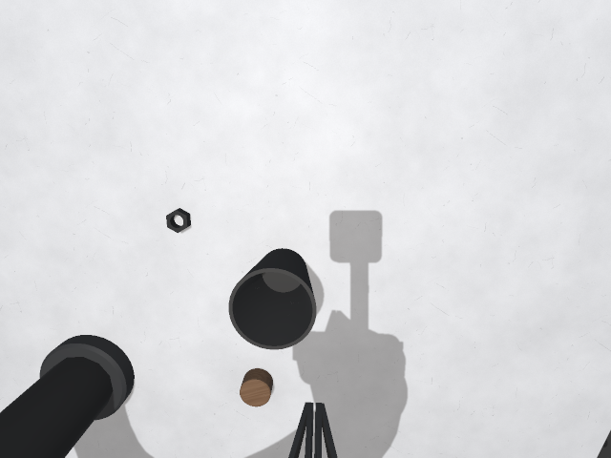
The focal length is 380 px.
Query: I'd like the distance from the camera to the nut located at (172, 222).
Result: 13.9 inches
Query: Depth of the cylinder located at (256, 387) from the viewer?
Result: 14.8 inches
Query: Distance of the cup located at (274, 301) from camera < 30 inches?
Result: Yes
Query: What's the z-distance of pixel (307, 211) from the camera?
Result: 13.9 inches
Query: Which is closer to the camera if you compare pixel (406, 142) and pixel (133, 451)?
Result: Pixel (406, 142)
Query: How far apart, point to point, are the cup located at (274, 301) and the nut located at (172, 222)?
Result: 4.8 inches
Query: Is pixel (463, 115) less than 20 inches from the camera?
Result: Yes
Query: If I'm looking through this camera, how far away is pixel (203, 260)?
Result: 14.5 inches
